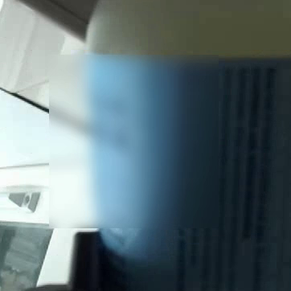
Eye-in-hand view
[request] what's the real distance the bottle at pixel [224, 174] to pixel [253, 5]
[mm]
[reply] 34
[request] Not the pixel distance, the real one: how far is pixel [162, 149] from pixel [163, 267] in mm?
[reply] 27
[request] what depth is the bottle at pixel [224, 174] at
[mm]
[reply] 124
